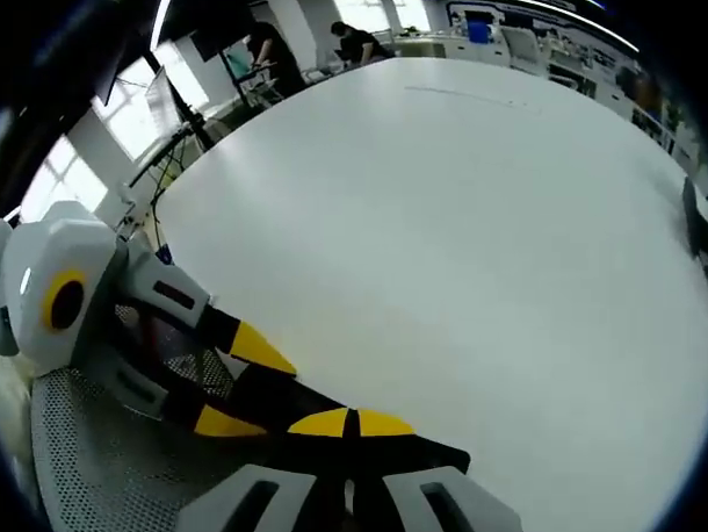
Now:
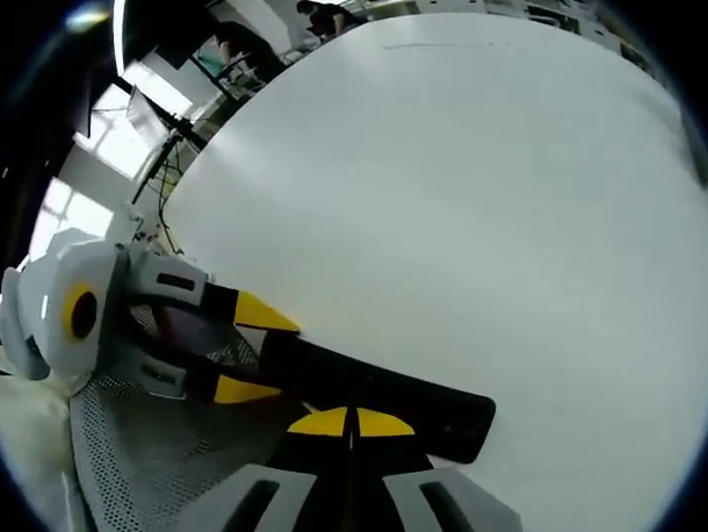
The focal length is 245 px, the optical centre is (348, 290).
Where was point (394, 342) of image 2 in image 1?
[381, 388]
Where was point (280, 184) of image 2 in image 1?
[283, 206]
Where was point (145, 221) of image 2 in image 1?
[136, 206]
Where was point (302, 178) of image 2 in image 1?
[307, 205]
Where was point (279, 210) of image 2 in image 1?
[278, 233]
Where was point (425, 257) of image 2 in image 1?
[422, 309]
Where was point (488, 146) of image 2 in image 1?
[495, 207]
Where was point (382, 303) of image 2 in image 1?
[373, 349]
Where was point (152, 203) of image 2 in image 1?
[148, 191]
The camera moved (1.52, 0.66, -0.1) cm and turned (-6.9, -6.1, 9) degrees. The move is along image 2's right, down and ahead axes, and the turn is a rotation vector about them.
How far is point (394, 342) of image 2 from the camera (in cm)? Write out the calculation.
In image 1: (381, 388)
Lens distortion: small
Corrected for the turn = (381, 388) rotated by (6.9, 6.1, -9) degrees = (419, 349)
Disparity in x = 419 - 394 = 25 px
Pixels from centre = 419 - 348 = 71 px
Depth = (focal length · move right - pixels from centre · move ahead) / disparity = (245 · 1.52 - 71 · (-0.1)) / 25 = (372.4 - (-7.1)) / 25 = 379.5 / 25 = 15.2 cm
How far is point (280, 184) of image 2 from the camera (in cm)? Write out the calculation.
In image 1: (283, 206)
Lens distortion: too large to triangulate
Depth by eye ≈ 25.6 cm
